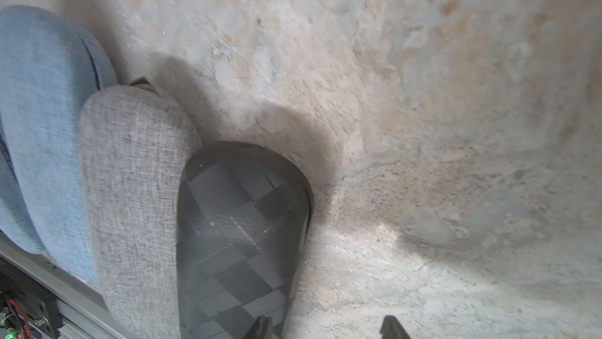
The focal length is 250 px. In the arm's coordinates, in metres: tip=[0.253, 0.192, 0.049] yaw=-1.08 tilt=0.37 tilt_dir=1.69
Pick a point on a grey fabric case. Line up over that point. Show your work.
Grey fabric case: pixel (134, 200)
Going straight down, the gripper lands at: (353, 261)
Gap right in the picture ≈ -0.103 m
Gap up in the picture ≈ 0.031 m
Picture right, in the arm's axes = (cos(yaw), sin(yaw)) = (cos(-1.08), sin(-1.08)) = (0.471, -0.882)
Picture up, in the arm's axes = (-sin(yaw), cos(yaw)) = (0.882, 0.471)
Move = gap right × picture right + gap up × picture up = -0.103 × (0.471, -0.882) + 0.031 × (0.882, 0.471) = (-0.021, 0.105) m
Goal = tip + move = (0.253, 0.192) + (-0.021, 0.105) = (0.232, 0.297) m
Distance to move = √((-0.021)² + 0.105²) = 0.107 m
Lined up before moving (within 0.02 m)? 0.107 ≥ 0.02, so no
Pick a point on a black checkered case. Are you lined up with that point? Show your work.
Black checkered case: pixel (242, 238)
Going straight down, the gripper lands at: (353, 261)
Gap right in the picture ≈ -0.040 m
Gap up in the picture ≈ 0.023 m
Picture right, in the arm's axes = (cos(yaw), sin(yaw)) = (cos(-1.08), sin(-1.08)) = (0.471, -0.882)
Picture up, in the arm's axes = (-sin(yaw), cos(yaw)) = (0.882, 0.471)
Move = gap right × picture right + gap up × picture up = -0.040 × (0.471, -0.882) + 0.023 × (0.882, 0.471) = (0.001, 0.046) m
Goal = tip + move = (0.253, 0.192) + (0.001, 0.046) = (0.254, 0.238) m
Distance to move = √(0.001² + 0.046²) = 0.046 m
Lined up (within 0.02 m)? 0.046 ≥ 0.02, so no
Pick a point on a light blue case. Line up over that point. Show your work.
Light blue case: pixel (43, 123)
Going straight down, the gripper lands at: (353, 261)
Gap right in the picture ≈ -0.166 m
Gap up in the picture ≈ 0.064 m
Picture right, in the arm's axes = (cos(yaw), sin(yaw)) = (cos(-1.08), sin(-1.08)) = (0.471, -0.882)
Picture up, in the arm's axes = (-sin(yaw), cos(yaw)) = (0.882, 0.471)
Move = gap right × picture right + gap up × picture up = -0.166 × (0.471, -0.882) + 0.064 × (0.882, 0.471) = (-0.022, 0.177) m
Goal = tip + move = (0.253, 0.192) + (-0.022, 0.177) = (0.231, 0.369) m
Distance to move = √((-0.022)² + 0.177²) = 0.178 m
Lined up before moving (within 0.02 m)? 0.178 ≥ 0.02, so no
